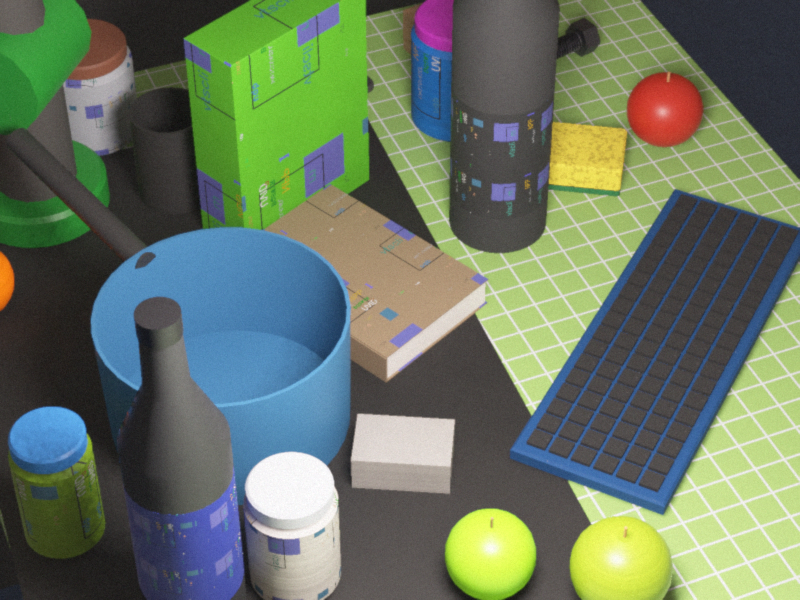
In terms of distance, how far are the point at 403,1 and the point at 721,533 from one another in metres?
0.935

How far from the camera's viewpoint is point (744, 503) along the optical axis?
1460mm

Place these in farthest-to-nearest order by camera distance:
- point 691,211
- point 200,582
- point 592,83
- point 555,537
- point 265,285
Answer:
point 592,83
point 691,211
point 265,285
point 555,537
point 200,582

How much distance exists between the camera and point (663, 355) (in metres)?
1.553

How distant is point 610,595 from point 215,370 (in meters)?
0.405

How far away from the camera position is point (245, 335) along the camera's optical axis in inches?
62.66

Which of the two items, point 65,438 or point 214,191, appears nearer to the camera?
point 65,438

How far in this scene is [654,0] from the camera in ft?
11.708

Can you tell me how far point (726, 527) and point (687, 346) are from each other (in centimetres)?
18.3

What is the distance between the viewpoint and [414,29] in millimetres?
1744

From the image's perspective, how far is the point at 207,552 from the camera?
129.4 centimetres

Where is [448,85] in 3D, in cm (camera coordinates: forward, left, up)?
(173.4, -4.5, 19.8)

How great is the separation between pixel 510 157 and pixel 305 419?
0.318 meters

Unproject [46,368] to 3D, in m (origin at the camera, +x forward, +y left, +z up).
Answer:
(1.570, 0.295, -0.057)

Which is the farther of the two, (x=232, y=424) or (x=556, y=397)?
(x=556, y=397)

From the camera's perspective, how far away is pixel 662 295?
1.606m

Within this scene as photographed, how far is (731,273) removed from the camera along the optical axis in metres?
1.625
